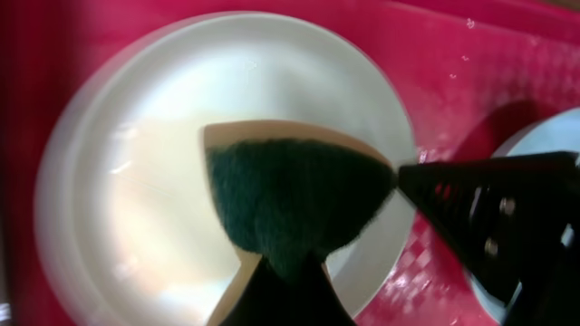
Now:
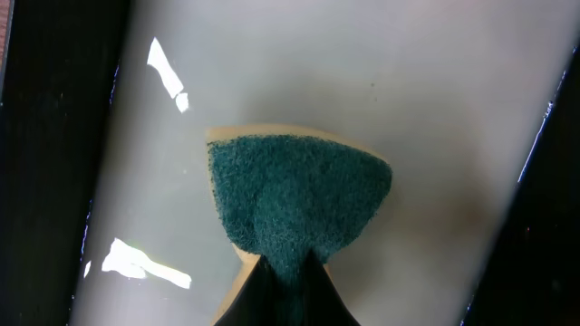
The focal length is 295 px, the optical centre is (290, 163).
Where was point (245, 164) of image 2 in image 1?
moved
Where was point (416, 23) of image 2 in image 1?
out of view
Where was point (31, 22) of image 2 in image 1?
out of view
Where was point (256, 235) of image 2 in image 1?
moved
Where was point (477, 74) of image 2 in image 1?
out of view
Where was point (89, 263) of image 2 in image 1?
out of view
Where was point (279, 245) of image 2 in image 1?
moved
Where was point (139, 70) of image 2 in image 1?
out of view
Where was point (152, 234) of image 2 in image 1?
out of view
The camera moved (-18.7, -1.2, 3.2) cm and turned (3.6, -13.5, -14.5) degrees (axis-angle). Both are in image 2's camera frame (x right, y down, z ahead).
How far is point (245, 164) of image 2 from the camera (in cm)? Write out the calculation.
In image 1: it moved, so can't triangulate
Depth ~ 9.3 cm
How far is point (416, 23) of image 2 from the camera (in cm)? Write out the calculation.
In image 1: out of view, so can't triangulate
Depth ~ 11.4 cm
